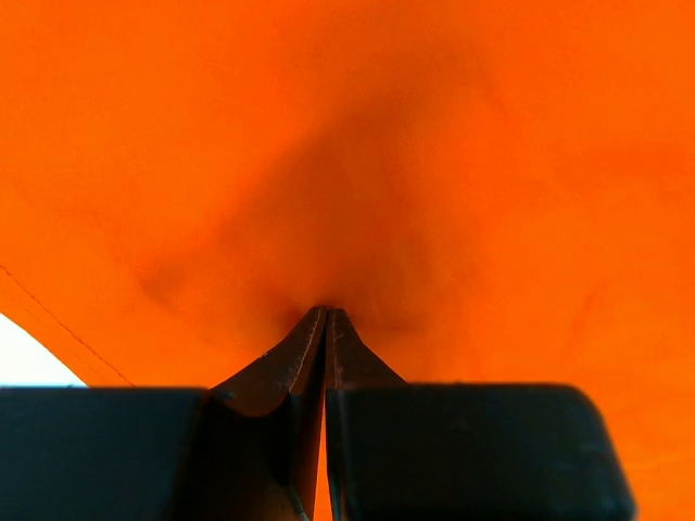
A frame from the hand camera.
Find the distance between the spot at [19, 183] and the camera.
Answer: 126 mm
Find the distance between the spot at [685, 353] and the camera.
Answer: 156 mm
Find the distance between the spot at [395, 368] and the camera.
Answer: 90 mm
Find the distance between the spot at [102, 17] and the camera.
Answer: 111 mm
